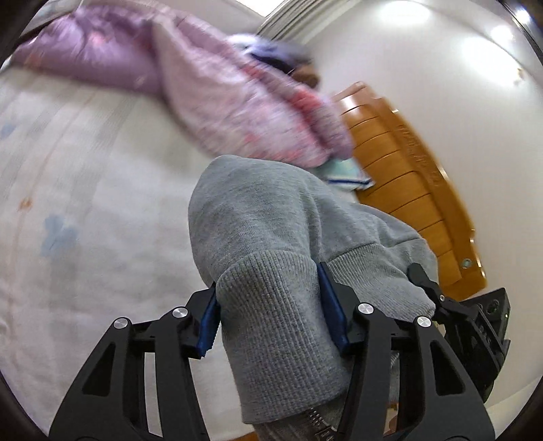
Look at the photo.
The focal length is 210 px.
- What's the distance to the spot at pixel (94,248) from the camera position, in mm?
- 259 millimeters
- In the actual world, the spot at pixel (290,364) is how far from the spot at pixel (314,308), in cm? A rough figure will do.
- 3 centimeters
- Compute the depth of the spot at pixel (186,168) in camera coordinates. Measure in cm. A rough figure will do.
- 49 centimeters
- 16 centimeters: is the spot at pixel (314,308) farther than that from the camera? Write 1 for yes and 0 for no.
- 0
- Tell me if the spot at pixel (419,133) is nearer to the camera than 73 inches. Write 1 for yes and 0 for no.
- 1
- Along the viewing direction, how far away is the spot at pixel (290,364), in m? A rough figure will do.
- 0.07 meters
